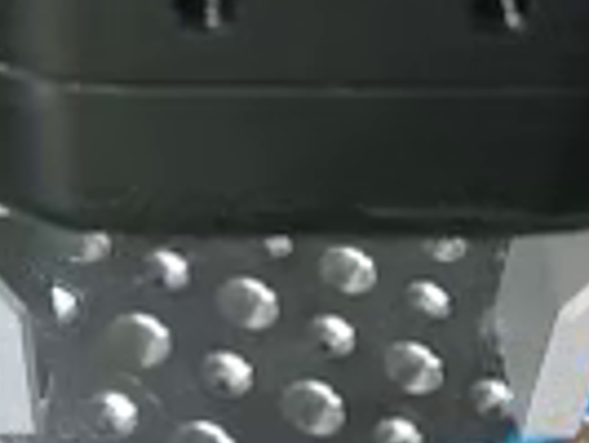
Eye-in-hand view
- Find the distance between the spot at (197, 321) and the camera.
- 20.4 cm.
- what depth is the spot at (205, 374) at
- 19.9 cm, roughly.
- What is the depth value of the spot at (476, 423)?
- The camera is 21.1 cm from the spot at (476, 423).
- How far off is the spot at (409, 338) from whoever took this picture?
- It's about 21.6 cm away.
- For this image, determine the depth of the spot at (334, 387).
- About 20.5 cm from the camera.
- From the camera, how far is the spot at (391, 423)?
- It's about 20.5 cm away.
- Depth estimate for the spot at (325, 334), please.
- That's 21.1 cm.
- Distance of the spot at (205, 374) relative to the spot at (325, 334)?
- Close to 2.2 cm.
